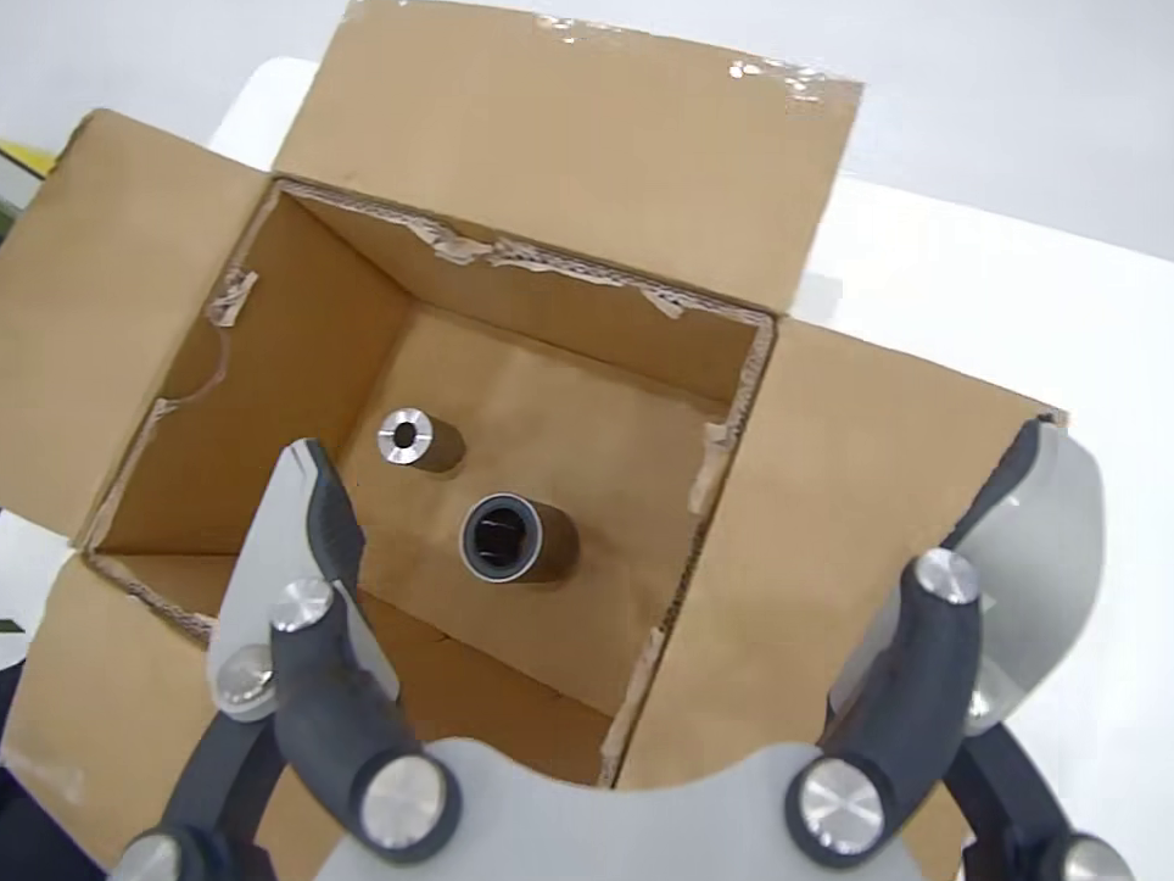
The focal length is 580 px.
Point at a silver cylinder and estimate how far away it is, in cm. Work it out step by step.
Location: (415, 441)
Endpoints: (378, 431), (465, 450)
Apparent size = √((465 - 378)² + (450 - 431)²) = 89 px
Actual size ≈ 5.9 cm
Distance from the camera = focal length · actual size / apparent size = 580 · 5.9 / 89 = 38.4 cm
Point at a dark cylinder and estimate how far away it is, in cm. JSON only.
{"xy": [513, 541], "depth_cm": 35.8}
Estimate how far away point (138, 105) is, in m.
1.50
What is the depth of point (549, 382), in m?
0.43
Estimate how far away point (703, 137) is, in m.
0.27
